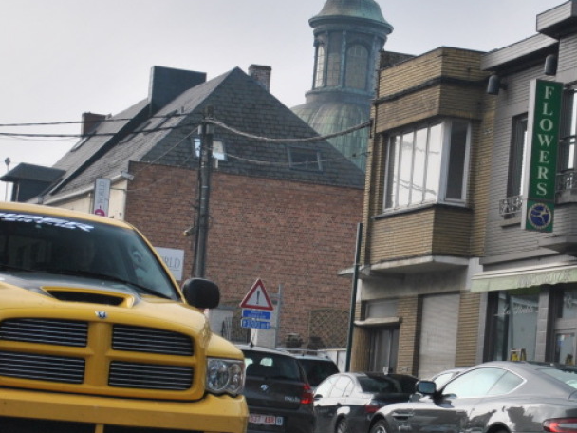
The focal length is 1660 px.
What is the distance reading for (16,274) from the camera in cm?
1022

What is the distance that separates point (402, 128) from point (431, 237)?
10.8ft

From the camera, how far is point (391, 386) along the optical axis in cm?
2657

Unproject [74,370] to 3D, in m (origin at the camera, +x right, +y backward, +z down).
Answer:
(-1.19, -9.23, 0.86)

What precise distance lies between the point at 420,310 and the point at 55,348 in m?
27.2

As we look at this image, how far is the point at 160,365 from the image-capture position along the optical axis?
30.9 ft

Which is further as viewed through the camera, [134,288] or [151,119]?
[151,119]

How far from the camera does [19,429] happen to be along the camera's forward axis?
29.9 feet

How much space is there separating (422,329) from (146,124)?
28627 mm

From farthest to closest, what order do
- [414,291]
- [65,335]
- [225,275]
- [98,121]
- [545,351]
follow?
[98,121] > [225,275] > [414,291] > [545,351] > [65,335]

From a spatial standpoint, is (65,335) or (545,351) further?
(545,351)

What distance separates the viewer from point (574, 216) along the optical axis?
28.6 m

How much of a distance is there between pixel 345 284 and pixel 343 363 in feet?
57.4

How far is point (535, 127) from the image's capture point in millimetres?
28957

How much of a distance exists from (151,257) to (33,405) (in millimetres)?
2267

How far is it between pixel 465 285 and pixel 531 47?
5.20 metres

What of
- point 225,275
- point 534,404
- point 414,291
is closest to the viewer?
point 534,404

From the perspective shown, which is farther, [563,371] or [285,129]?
[285,129]

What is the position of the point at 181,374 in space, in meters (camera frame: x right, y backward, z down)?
(-0.61, -9.49, 0.90)

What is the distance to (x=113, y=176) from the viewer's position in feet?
189

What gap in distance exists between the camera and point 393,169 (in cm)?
3703

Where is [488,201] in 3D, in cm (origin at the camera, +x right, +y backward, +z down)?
(404, -3350, -30)

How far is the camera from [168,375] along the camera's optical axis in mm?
9457
